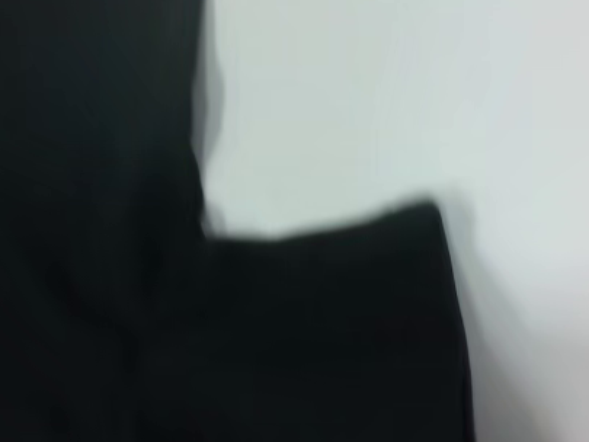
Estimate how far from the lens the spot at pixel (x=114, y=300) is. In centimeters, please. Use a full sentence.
The distance from the camera to the spot at pixel (x=114, y=300) is 30.6 cm.

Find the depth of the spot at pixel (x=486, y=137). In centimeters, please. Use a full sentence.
The distance from the camera to the spot at pixel (x=486, y=137) is 26.2 cm.

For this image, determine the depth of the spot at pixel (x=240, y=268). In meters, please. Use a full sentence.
The spot at pixel (x=240, y=268) has a depth from the camera of 0.286 m.

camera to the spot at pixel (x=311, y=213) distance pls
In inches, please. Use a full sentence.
The spot at pixel (x=311, y=213) appears at a camera distance of 11.1 in.

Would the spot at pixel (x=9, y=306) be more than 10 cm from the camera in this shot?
yes

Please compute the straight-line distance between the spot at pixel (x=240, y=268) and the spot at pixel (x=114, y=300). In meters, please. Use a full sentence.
Measured in 3D, the distance from the spot at pixel (x=240, y=268) to the spot at pixel (x=114, y=300) is 0.051 m.

